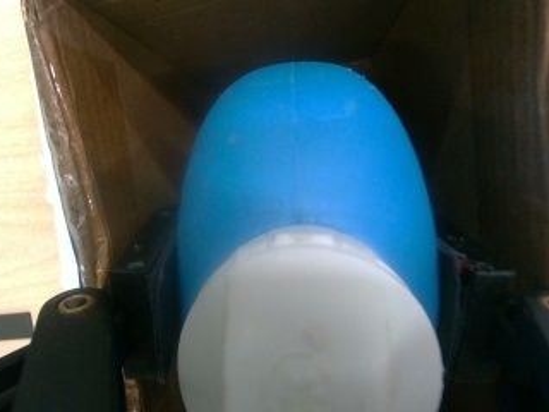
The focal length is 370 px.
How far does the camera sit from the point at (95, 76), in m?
Maybe 0.090 m.
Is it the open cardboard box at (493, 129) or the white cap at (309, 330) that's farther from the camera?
I think the open cardboard box.
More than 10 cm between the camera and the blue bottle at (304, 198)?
no
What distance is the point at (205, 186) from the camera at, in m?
Approximately 0.077 m.
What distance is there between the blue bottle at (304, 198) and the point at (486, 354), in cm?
My estimate is 4.7 cm.
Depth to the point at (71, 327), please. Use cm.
It's roughly 5.9 cm from the lens.
